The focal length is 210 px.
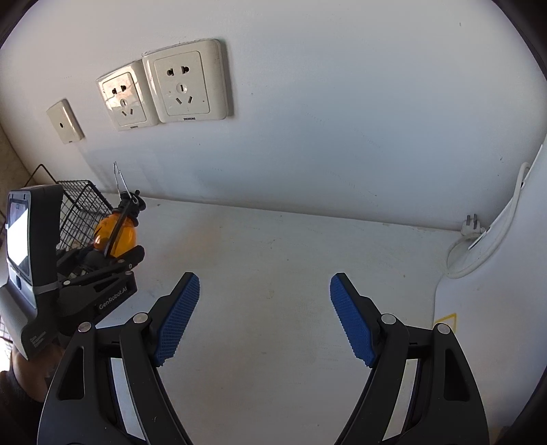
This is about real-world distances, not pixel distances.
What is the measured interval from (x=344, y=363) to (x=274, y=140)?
245 millimetres

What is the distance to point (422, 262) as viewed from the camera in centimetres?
22.1

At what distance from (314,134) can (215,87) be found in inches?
4.12

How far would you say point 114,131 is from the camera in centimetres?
22.0

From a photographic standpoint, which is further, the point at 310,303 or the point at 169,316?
the point at 310,303

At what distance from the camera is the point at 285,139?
8.04 inches

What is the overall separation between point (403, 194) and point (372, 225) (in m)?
0.061

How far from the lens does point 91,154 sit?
0.263 meters

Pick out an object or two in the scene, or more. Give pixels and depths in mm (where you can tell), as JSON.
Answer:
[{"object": "lantern", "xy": [116, 236], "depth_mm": 175}, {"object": "basket", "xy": [81, 212]}, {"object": "white appliance", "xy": [495, 325]}, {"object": "plug", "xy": [470, 229]}]

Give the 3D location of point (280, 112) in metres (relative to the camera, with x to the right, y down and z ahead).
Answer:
(0.015, -0.103, 0.179)

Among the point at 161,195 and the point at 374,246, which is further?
the point at 161,195

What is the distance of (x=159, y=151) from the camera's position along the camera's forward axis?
24.3cm

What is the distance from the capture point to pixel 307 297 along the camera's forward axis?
21.9 centimetres

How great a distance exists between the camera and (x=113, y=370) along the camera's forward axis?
168 mm

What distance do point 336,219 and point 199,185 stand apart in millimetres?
196

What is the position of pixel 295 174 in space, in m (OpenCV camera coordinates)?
(0.036, -0.055, 0.240)

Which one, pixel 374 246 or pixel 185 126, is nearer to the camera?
pixel 185 126

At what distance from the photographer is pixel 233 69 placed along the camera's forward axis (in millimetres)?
149
